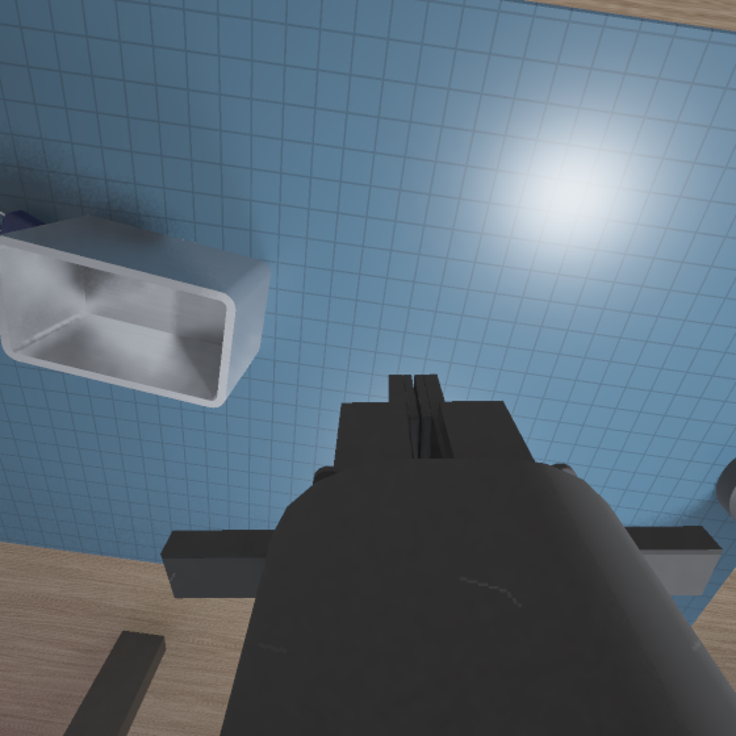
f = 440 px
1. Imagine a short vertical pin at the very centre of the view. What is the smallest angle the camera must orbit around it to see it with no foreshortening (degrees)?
63
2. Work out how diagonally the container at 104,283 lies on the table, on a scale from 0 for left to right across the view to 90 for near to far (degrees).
14
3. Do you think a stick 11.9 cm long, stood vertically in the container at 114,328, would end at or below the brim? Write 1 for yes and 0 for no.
0
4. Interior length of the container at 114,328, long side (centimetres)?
12.6
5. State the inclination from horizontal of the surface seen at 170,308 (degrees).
0
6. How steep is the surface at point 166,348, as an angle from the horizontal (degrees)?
90
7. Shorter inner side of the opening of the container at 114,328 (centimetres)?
6.7
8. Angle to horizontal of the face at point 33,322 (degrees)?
90
